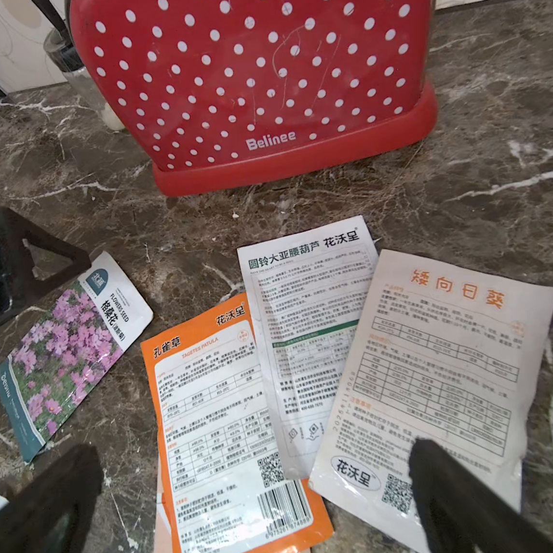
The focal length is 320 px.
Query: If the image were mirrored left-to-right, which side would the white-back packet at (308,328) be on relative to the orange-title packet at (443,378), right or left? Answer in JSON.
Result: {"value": "right"}
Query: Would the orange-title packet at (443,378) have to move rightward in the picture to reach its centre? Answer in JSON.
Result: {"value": "no"}
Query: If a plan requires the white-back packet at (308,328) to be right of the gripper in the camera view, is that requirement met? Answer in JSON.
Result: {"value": "yes"}
